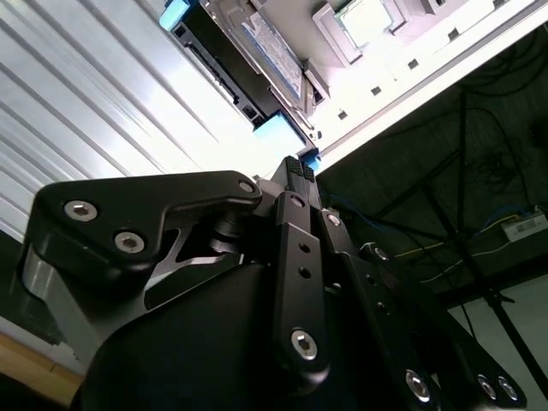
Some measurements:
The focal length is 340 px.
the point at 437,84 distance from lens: 32.7 cm
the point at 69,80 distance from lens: 34.7 cm
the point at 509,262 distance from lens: 148.7 cm
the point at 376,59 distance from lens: 30.9 cm
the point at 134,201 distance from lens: 8.3 cm
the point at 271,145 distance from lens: 20.2 cm
